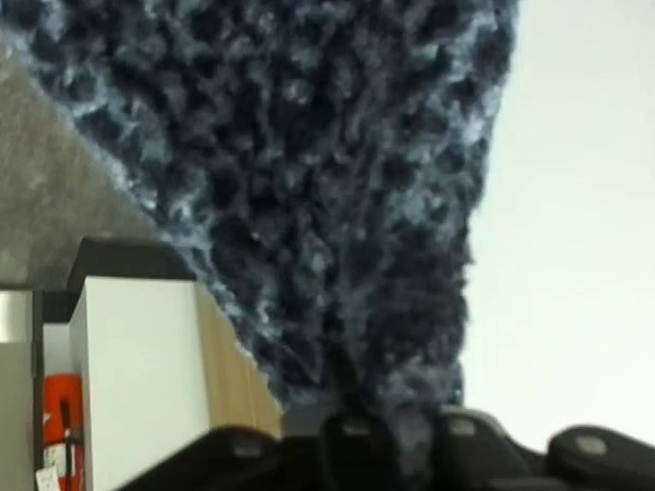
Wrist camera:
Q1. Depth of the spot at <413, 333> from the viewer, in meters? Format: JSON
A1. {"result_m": 0.138}

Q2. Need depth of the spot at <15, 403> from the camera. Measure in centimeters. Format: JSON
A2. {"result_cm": 272.3}

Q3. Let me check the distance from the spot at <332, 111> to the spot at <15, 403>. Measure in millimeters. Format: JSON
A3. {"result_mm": 2874}

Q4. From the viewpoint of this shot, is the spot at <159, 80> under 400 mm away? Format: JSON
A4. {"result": true}

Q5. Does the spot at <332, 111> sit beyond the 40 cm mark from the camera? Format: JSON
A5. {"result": false}

